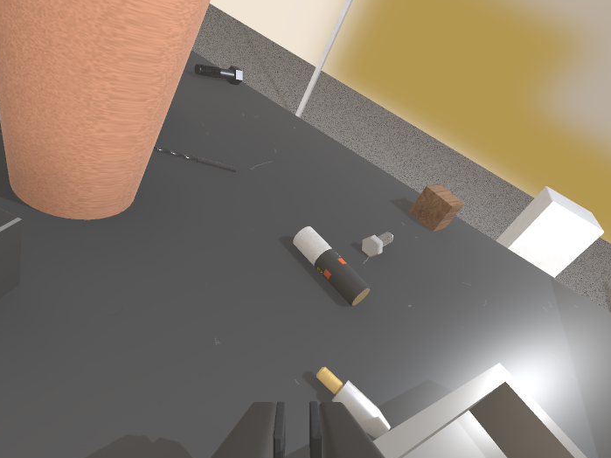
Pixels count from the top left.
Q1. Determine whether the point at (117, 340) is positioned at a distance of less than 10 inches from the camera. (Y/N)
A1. Y.

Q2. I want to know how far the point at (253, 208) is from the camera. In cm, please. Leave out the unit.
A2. 24.0

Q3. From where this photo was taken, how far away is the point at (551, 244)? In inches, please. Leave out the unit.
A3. 72.0

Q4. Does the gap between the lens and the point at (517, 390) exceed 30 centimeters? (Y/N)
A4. N.

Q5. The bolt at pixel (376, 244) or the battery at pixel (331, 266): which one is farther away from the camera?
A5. bolt

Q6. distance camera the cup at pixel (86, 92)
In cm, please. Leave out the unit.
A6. 13.4

